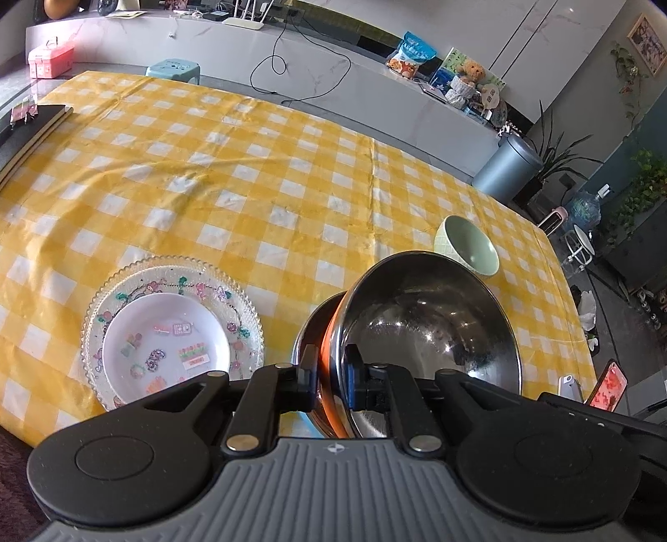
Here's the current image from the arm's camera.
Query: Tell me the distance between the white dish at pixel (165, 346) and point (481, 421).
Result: 8.0 inches
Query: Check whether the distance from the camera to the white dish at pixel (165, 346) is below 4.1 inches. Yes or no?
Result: No
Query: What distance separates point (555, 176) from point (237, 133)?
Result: 87.6 inches
